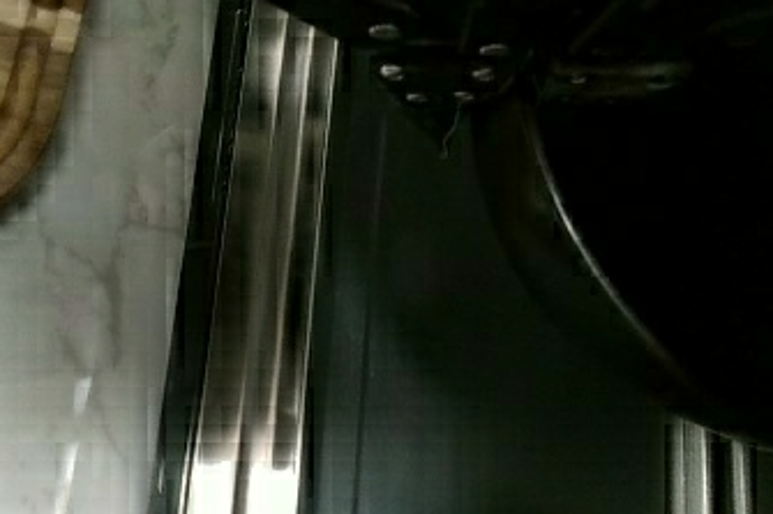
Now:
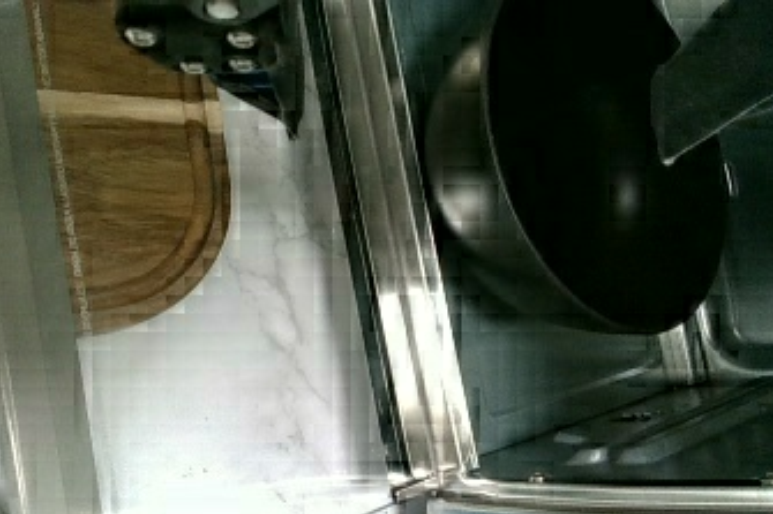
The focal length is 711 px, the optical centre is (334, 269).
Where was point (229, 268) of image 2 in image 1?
[37, 234]
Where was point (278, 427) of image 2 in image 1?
[29, 471]
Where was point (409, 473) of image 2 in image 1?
out of view
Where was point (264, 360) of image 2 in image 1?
[43, 372]
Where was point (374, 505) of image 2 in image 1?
out of view
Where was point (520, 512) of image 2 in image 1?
out of view
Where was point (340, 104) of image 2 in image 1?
[247, 59]
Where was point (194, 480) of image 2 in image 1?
out of view
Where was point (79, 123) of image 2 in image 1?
out of view
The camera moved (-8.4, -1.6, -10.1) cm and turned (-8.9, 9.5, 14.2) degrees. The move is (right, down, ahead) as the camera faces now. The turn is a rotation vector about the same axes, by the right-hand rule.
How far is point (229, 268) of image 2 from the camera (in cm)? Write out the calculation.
Match in image 1: (37, 234)
Lens distortion: small
Corrected for the turn = (37, 234) rotated by (8.9, -9.5, -14.2) degrees = (-131, 212)
Disparity in x = -131 - 229 = -360 px
Pixels from centre = -131 - 334 = -465 px
Depth = (focal length · move right - pixels from centre · move ahead) / disparity = (711 · (-8.4) - (-465) · (-10.1)) / (-360) = (-5972.4 - 4696.5) / (-360) = -10668.9 / (-360) = 29.6 cm
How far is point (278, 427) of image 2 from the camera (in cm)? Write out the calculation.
Match in image 1: (29, 471)
Lens distortion: small
Corrected for the turn = (29, 471) rotated by (8.9, -9.5, -14.2) degrees = (-55, 454)
Disparity in x = -55 - 278 = -333 px
Pixels from centre = -55 - 334 = -389 px
Depth = (focal length · move right - pixels from centre · move ahead) / disparity = (711 · (-8.4) - (-389) · (-10.1)) / (-333) = (-5972.4 - 3928.9) / (-333) = -9901.3 / (-333) = 29.7 cm
